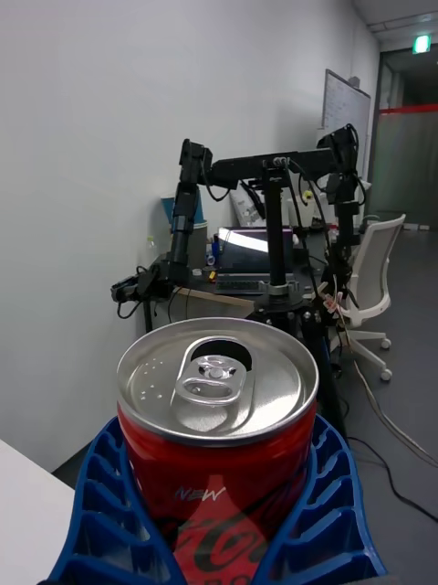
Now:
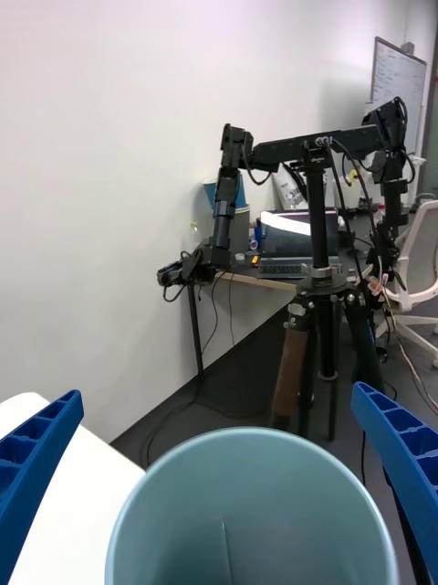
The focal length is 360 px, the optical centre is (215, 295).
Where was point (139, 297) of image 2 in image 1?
[91, 313]
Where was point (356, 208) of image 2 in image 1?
[309, 227]
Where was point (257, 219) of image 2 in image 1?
[215, 235]
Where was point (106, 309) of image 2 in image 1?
[55, 325]
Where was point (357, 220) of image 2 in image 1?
[310, 239]
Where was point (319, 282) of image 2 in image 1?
[277, 300]
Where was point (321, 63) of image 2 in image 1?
[276, 89]
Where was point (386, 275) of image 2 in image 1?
[340, 293]
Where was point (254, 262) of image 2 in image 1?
[211, 278]
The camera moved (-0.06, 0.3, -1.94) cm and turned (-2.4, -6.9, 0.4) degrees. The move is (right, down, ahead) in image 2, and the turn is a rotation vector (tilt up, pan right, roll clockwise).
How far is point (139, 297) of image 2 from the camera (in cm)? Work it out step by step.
In image 1: (91, 313)
Lens distortion: small
Without the rotation = (91, 313) rotated by (2.4, 6.9, -0.4) degrees = (138, 298)
Parallax in x = 138 - 139 = -1 px, too small to triangulate
Depth by eye ≈ 161.8 cm
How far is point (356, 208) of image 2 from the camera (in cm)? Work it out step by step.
In image 1: (309, 227)
Lens distortion: small
Without the rotation = (309, 227) rotated by (2.4, 6.9, -0.4) degrees = (358, 207)
Parallax in x = 358 - 356 = 2 px, too small to triangulate
Depth by eye ≈ 243.3 cm
